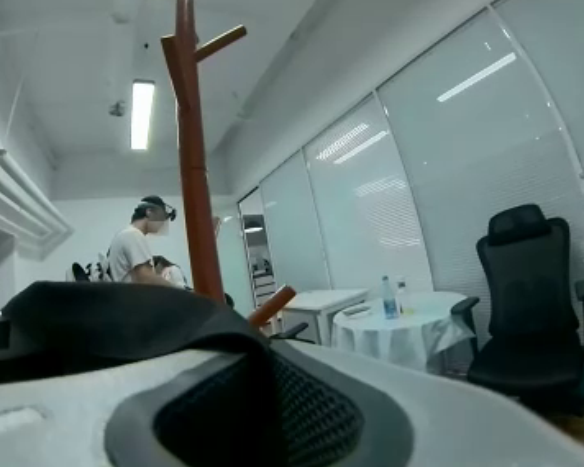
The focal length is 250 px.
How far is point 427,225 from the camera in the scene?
5.754ft

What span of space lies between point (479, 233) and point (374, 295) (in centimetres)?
101.9

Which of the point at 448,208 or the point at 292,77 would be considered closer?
the point at 448,208

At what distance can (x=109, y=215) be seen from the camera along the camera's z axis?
3.188 meters

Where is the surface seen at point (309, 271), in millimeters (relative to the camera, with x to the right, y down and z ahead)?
(205, 441, 2897)

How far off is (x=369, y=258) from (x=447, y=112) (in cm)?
131.7

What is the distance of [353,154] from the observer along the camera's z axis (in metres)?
2.247

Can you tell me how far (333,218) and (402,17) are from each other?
1954 mm

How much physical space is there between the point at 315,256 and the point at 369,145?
130.9cm

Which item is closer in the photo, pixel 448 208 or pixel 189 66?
pixel 189 66

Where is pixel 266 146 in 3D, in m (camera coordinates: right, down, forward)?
(-0.350, -1.250, 3.412)

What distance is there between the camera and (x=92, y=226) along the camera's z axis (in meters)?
3.025

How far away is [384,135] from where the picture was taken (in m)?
1.953

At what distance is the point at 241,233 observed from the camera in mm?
4428

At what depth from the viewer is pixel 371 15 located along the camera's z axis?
1.804 meters

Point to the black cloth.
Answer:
(132, 305)

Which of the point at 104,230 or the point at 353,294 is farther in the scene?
the point at 104,230

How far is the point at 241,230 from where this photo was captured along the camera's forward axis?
14.523 ft
